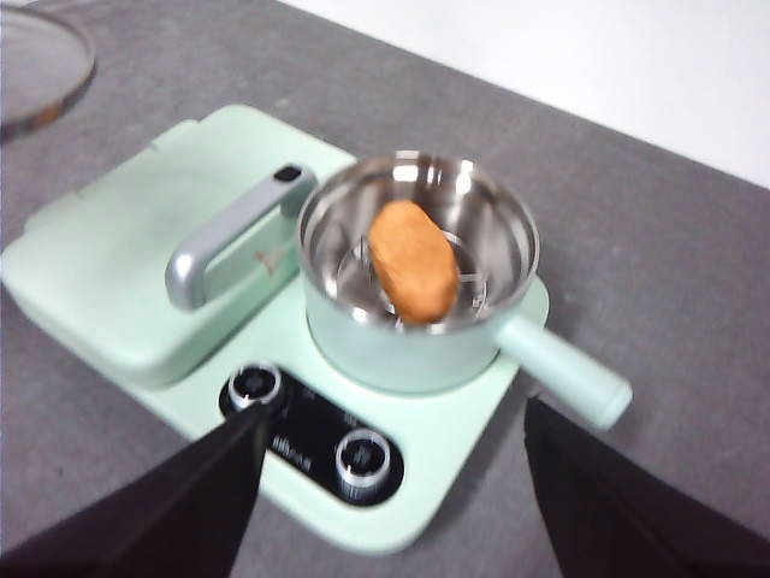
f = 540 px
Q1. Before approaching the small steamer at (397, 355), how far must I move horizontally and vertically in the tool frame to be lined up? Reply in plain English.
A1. It's 0.001 m right and 0.084 m down in the gripper's frame.

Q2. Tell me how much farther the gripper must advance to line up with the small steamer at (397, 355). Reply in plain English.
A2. Estimated 0.185 m.

